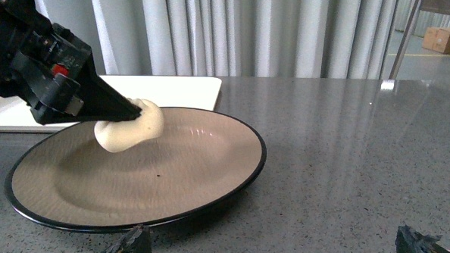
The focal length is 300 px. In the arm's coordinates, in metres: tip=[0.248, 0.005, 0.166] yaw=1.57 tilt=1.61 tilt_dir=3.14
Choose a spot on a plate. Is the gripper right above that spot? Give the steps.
Plate: at (68, 185)
Where the gripper would land: below the picture
Error right in the picture ~ -0.162 m
Error up in the picture ~ 0.145 m
Picture right, in the arm's axes = (cos(yaw), sin(yaw)) = (cos(1.57), sin(1.57)) = (0.001, 1.000)
Picture up, in the arm's axes = (-sin(yaw), cos(yaw)) = (-1.000, 0.001)
Move = error right * picture right + error up * picture up = -0.162 * (0.001, 1.000) + 0.145 * (-1.000, 0.001) = (-0.145, -0.162) m
Target = tip + move = (0.248, 0.005) + (-0.145, -0.162) = (0.103, -0.157) m
Length of the move = sqrt((-0.145)**2 + (-0.162)**2) = 0.217 m
Lined up (within 0.02 m)? 0.217 >= 0.02, so no
